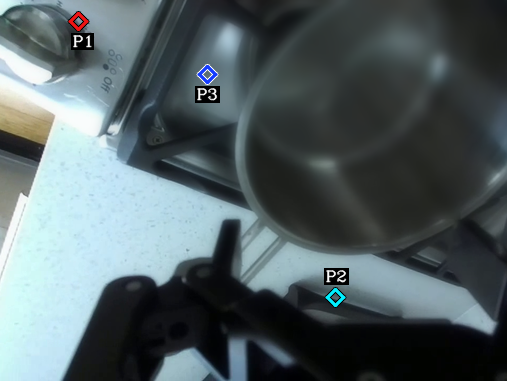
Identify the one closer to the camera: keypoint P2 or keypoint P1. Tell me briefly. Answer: Closer: keypoint P1
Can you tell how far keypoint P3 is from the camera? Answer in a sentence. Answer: It's 34.0 centimeters away.
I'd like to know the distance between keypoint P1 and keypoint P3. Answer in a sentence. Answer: I get 10.7 centimeters.
